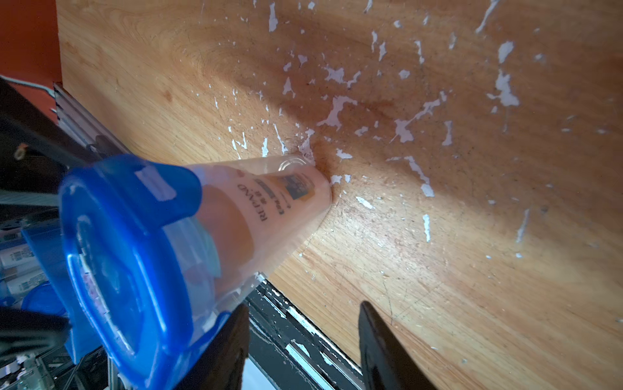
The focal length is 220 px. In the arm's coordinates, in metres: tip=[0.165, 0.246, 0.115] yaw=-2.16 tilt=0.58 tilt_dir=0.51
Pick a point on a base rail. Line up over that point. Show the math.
Base rail: pixel (303, 323)
Going straight down, the gripper lands at: (367, 232)
Gap right in the image ≈ -0.064 m
Gap up in the image ≈ -0.115 m
Image right, in the arm's axes = (cos(yaw), sin(yaw)) = (cos(-2.16), sin(-2.16)) = (-0.556, -0.831)
Image up, in the arm's axes = (-sin(yaw), cos(yaw)) = (0.831, -0.556)
Move = gap right × image right + gap up × image up = -0.064 × (-0.556, -0.831) + (-0.115) × (0.831, -0.556) = (-0.060, 0.117) m
New position = tip + move = (0.165, 0.246) + (-0.060, 0.117) = (0.105, 0.363) m
Distance to move = √((-0.060)² + 0.117²) = 0.131 m
Lined up before the move (within 0.02 m)? 0.131 ≥ 0.02, so no
